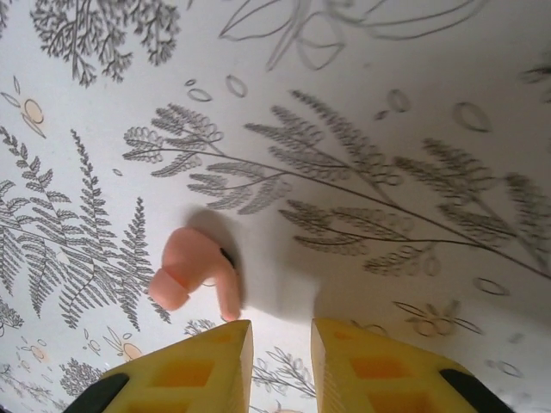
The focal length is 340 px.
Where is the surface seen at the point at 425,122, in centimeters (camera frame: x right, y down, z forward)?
(2.8, -1.6, 6.4)

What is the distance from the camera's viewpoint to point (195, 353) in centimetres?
7.2

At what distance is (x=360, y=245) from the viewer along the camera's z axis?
0.080 m

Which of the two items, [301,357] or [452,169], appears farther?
[301,357]

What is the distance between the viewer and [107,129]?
95 millimetres

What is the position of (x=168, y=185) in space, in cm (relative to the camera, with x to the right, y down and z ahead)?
(-3.1, -0.6, 9.5)

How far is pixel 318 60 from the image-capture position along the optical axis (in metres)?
0.066

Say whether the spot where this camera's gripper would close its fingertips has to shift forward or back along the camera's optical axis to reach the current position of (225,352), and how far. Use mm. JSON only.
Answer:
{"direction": "back", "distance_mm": 22}

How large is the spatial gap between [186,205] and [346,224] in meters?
0.045

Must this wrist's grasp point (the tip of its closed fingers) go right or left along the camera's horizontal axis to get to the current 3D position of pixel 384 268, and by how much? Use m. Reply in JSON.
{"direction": "right", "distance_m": 0.024}

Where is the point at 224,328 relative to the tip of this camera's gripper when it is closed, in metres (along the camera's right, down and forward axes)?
(-0.015, -0.005, -0.009)

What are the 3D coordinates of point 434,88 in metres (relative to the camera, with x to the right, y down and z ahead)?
(0.028, -0.022, 0.061)

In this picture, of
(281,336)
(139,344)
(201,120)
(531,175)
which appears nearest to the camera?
(531,175)

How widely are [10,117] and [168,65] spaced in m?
0.068

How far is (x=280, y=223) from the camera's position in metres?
0.086

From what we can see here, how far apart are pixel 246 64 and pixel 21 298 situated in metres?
0.166

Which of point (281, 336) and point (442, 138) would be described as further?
point (281, 336)

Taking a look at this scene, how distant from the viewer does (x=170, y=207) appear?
0.098 m

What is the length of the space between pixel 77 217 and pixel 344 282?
9.4 cm

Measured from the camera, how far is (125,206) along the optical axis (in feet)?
0.344

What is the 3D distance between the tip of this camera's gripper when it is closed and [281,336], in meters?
0.011

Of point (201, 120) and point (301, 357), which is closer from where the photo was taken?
point (201, 120)

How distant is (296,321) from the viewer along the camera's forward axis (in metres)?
0.098

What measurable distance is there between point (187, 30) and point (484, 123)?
0.064m

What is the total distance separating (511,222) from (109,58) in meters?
0.099

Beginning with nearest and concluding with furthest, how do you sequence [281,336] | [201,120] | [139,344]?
[201,120] → [281,336] → [139,344]

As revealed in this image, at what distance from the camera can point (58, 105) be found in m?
0.098
